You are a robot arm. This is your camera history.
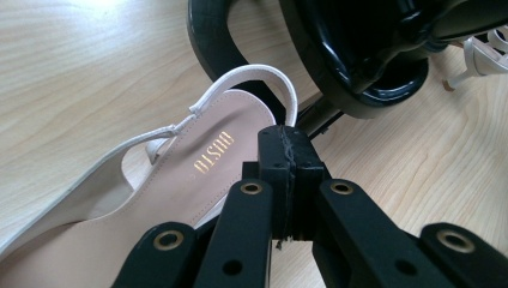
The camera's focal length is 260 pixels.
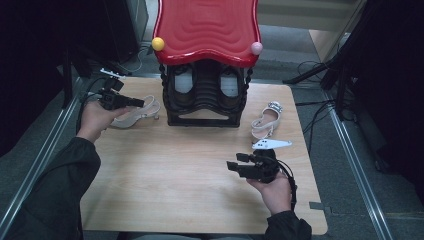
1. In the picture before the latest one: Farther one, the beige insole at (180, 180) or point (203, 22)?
point (203, 22)
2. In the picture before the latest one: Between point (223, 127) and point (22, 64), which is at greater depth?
point (22, 64)
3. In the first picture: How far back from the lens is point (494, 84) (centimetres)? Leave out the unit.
44.1
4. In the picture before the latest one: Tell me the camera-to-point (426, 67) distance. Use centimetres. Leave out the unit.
18.0
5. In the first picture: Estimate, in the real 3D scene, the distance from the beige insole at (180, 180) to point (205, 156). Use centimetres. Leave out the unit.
2.3
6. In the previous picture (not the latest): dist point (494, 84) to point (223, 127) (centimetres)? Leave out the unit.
51.9
